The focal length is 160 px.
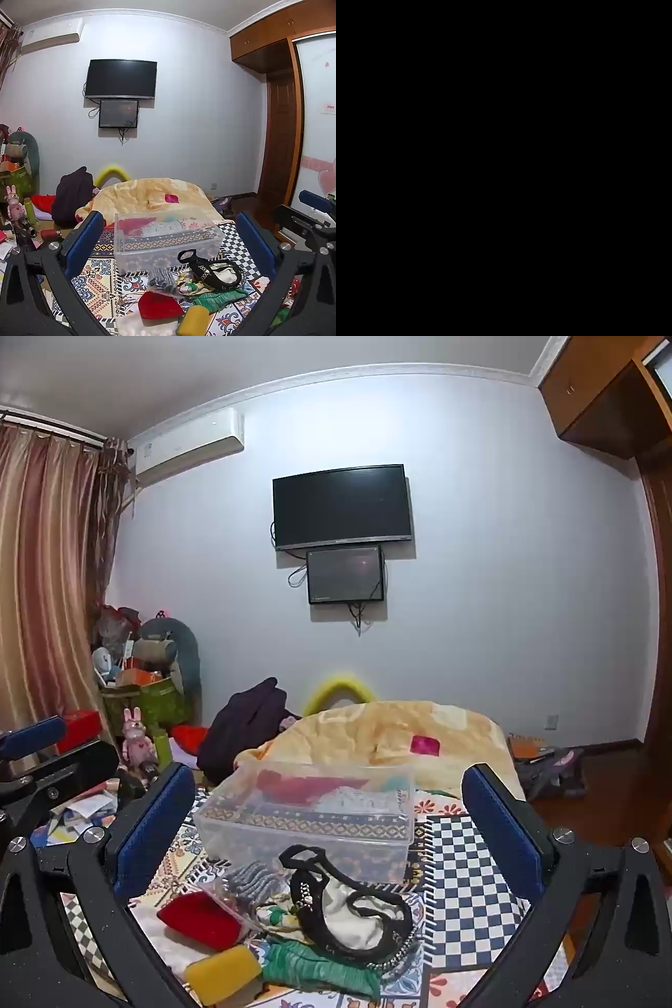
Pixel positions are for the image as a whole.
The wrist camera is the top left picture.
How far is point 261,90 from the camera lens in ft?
6.589

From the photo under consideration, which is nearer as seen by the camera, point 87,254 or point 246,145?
point 87,254

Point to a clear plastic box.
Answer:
(167, 240)

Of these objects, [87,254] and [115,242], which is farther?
[115,242]

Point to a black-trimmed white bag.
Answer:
(214, 271)

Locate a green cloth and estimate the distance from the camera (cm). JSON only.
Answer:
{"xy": [214, 297], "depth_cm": 21.9}

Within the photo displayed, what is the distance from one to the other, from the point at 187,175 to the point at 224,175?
561 millimetres

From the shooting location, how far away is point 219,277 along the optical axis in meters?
0.251

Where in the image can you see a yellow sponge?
(193, 319)

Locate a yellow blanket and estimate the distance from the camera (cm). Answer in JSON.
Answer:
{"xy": [154, 196], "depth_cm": 93.3}

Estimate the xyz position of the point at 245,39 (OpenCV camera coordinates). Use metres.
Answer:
(1.007, -1.667, 1.374)

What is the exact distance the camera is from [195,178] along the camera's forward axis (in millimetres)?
1982

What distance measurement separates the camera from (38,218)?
0.770 metres

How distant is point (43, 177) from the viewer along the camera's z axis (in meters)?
1.408

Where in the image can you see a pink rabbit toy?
[15, 204]

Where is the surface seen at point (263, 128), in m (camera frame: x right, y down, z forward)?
(1.506, -0.616, 2.123)

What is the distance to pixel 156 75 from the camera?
58.36 inches

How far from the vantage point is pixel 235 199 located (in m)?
2.277

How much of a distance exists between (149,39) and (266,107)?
1.950 m

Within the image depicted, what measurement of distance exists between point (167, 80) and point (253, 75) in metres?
1.452

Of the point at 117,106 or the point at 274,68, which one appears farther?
the point at 274,68

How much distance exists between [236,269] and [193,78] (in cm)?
191.4

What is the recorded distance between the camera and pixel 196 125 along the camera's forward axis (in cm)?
182.2
